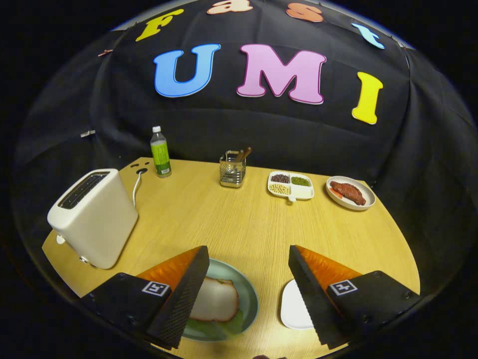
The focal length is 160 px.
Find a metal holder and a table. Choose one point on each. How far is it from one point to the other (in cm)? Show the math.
Metal holder: at (233, 169), depth ~ 50.9 cm
Table: at (237, 224), depth ~ 38.8 cm
Difference in the image plane ~ 16.7 cm
Depth difference = 50.9 - 38.8 = 12.1 cm
Total distance = sqrt(difference in the image plane**2 + depth difference**2) = sqrt(16.7**2 + 12.1**2) = 20.6 cm
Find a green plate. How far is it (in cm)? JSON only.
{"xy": [248, 294], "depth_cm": 21.6}
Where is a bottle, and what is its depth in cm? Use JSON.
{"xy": [160, 158], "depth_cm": 51.2}
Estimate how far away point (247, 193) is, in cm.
50.5
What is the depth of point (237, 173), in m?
0.520
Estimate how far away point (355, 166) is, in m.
0.687
